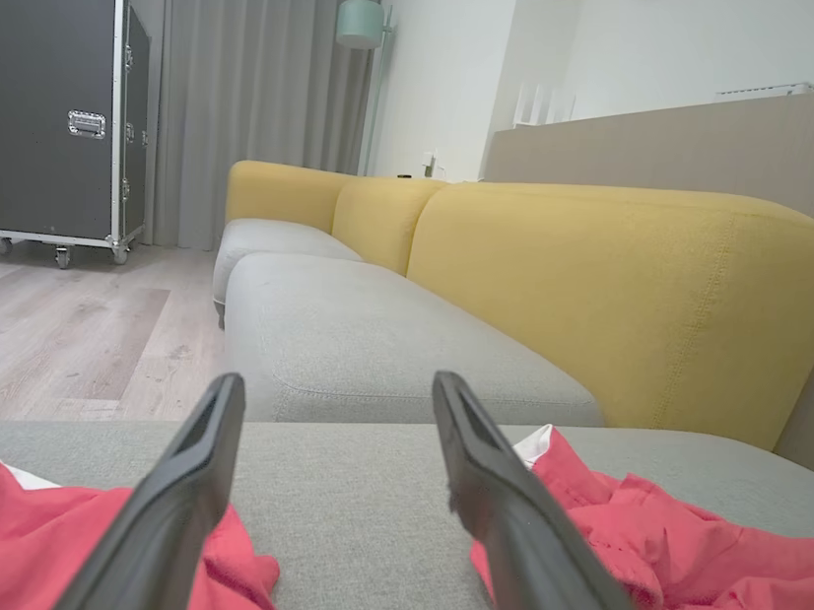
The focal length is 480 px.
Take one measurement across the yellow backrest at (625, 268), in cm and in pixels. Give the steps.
Actual size ≈ 40.8 cm
Opposite edges: (604, 415), (637, 189)
Apparent size = √((637 − 604)² + (415 − 189)²) = 228 px
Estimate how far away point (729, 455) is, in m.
0.536
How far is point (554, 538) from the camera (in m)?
0.066
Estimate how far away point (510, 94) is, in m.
1.784
